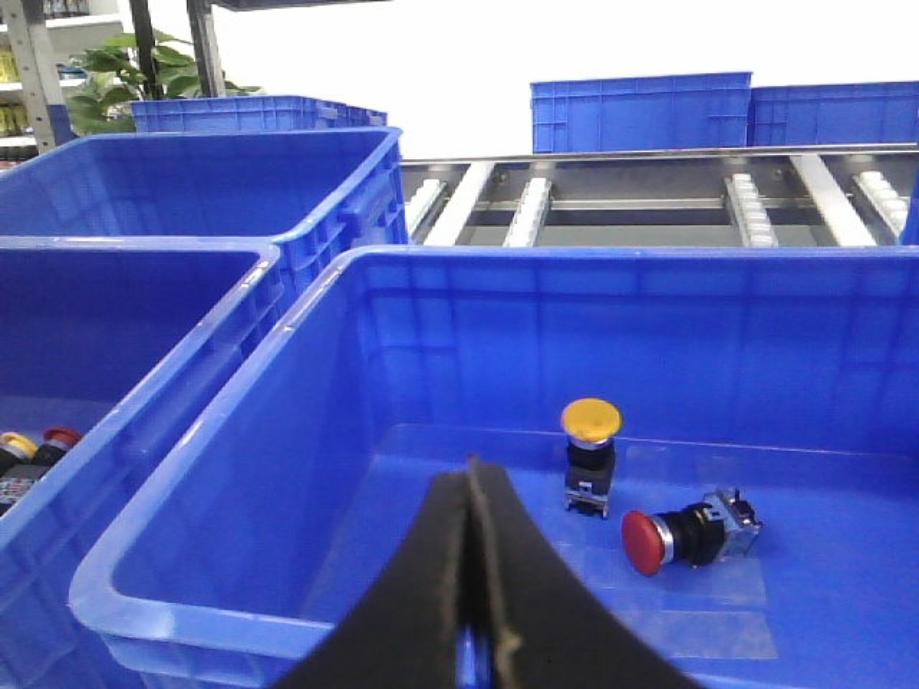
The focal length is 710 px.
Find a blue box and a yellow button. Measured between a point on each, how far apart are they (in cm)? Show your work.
Blue box: at (761, 369), depth ≈ 49.5 cm
Yellow button: at (592, 419), depth ≈ 46.1 cm
Difference across the image ≈ 12.8 cm
Depth difference = 49.5 - 46.1 = 3.4 cm
Straight-line distance = √(difference across the image² + depth difference²) = √(12.8² + 3.4²) = 13.2 cm
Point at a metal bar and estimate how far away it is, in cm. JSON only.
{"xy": [847, 228], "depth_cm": 82.5}
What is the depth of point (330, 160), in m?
0.830
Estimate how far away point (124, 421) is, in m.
0.361
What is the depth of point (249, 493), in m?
0.374
